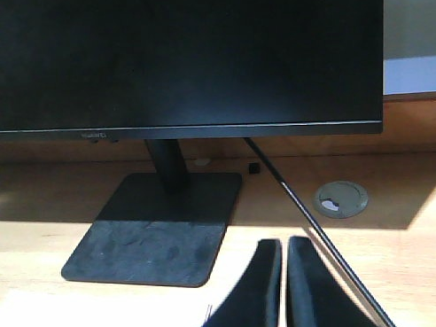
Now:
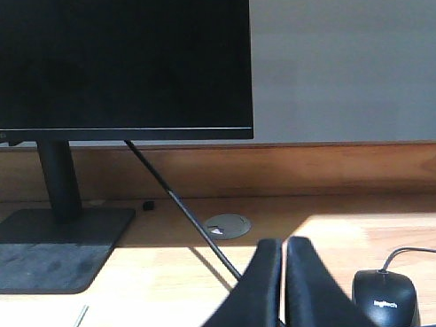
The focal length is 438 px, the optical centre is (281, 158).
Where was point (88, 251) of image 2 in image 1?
[202, 233]
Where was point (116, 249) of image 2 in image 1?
[229, 228]
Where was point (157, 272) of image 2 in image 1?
hidden
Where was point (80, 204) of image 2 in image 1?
[186, 173]
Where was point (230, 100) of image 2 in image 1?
[356, 89]
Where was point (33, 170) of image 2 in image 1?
hidden
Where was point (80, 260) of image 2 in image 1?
[196, 245]
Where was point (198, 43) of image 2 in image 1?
[314, 22]
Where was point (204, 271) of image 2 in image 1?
hidden
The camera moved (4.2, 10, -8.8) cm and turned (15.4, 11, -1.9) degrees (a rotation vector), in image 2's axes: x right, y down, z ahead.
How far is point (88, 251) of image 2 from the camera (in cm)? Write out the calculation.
Match in image 1: (202, 233)
Lens distortion: small
Corrected for the turn = (202, 233) rotated by (-15.4, -11, 1.9) degrees = (94, 368)
Disparity in y = 368 - 251 = 117 px
Pixels from centre = 368 - 158 = 210 px
Depth = (focal length · move down - pixels from centre · move ahead) / disparity = (438 · 10 - 210 · (-8.8)) / 117 = (4380 - (-1848)) / 117 = 6228 / 117 = 53.2 cm
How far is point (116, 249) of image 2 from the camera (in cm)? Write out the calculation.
Match in image 1: (229, 228)
Lens distortion: small
Corrected for the turn = (229, 228) rotated by (-15.4, -11, 1.9) degrees = (127, 361)
Disparity in y = 361 - 249 = 112 px
Pixels from centre = 361 - 158 = 203 px
Depth = (focal length · move down - pixels from centre · move ahead) / disparity = (438 · 10 - 203 · (-8.8)) / 112 = (4380 - (-1786.4)) / 112 = 6166.4 / 112 = 55.1 cm
